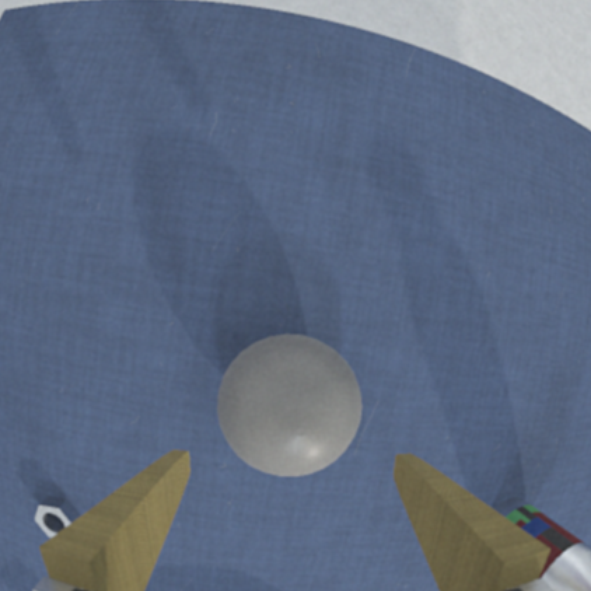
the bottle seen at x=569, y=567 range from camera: 14.2 centimeters
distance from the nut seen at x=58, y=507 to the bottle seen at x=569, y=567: 31.5 centimeters
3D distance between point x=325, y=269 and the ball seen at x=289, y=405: 8.9 centimeters
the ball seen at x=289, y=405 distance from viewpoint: 13.8 centimeters
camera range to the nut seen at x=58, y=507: 17.2 centimeters
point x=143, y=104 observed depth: 18.7 centimeters
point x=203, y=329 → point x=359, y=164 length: 12.8 centimeters
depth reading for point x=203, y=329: 19.6 centimeters
